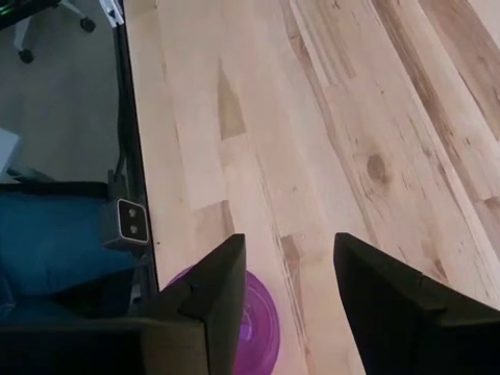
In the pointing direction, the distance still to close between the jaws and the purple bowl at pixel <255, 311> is 0.17 m.
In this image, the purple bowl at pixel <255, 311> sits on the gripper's left.
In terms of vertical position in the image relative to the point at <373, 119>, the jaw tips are further down.
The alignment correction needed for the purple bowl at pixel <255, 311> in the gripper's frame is 0.02 m to the left and 0.17 m down.
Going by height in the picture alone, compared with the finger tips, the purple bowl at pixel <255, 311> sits lower.
